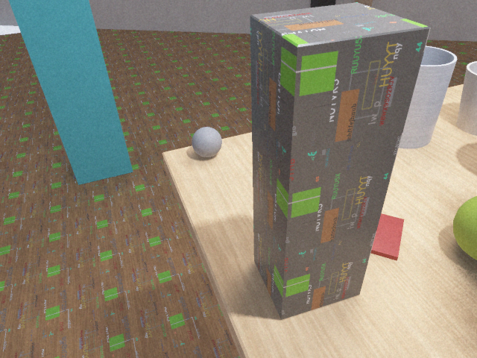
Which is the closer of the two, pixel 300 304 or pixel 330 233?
pixel 330 233

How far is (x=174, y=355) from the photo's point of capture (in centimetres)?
103.5

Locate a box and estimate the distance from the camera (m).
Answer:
(325,143), 0.201 m

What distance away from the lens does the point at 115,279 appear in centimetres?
125.7

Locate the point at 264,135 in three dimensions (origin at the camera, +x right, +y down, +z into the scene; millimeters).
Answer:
(17, -28, 234)

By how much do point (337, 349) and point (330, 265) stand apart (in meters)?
0.064

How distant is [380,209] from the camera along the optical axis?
9.85 inches

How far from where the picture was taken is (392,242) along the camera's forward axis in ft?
1.146

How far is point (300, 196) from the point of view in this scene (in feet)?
0.718

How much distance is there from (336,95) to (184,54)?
10.551ft

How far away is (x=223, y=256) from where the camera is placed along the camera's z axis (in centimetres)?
34.9

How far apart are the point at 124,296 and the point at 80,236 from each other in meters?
0.369

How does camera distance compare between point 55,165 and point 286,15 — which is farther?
point 55,165

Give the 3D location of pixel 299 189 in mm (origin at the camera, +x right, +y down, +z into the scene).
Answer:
(36, 6, 215)

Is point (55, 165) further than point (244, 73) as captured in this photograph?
No

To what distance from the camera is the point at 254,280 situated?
0.326 m

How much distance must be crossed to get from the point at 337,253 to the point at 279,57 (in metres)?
0.150

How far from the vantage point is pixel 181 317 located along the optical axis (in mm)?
1130
